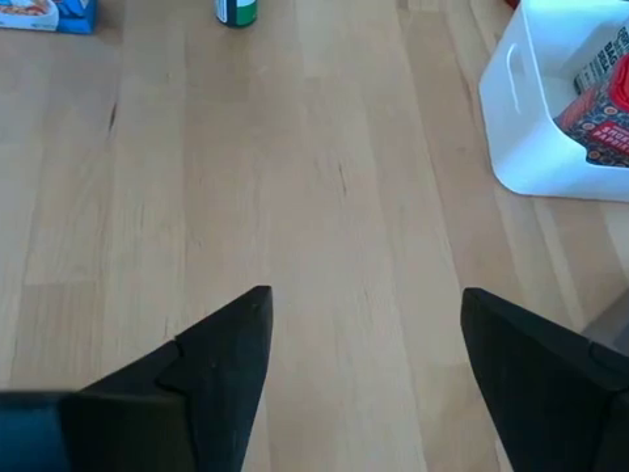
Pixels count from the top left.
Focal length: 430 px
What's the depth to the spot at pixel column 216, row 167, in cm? Somewhere near 30.9 centimeters.
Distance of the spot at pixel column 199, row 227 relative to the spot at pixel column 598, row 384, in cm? Straight line: 26.2 centimeters.
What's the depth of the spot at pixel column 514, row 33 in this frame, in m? Depth: 0.308 meters.
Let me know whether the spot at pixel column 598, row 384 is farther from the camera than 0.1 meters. Nope
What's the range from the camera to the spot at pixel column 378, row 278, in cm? About 29.5 centimeters.
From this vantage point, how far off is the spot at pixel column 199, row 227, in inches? 11.5 inches, roughly.
